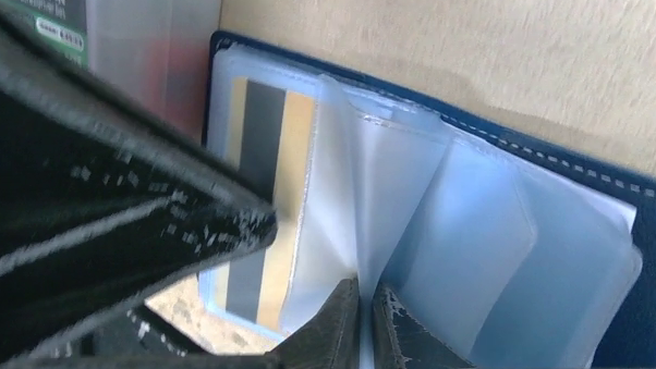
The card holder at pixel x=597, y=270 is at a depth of 11.0 cm.
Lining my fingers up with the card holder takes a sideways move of 5.4 cm to the right.
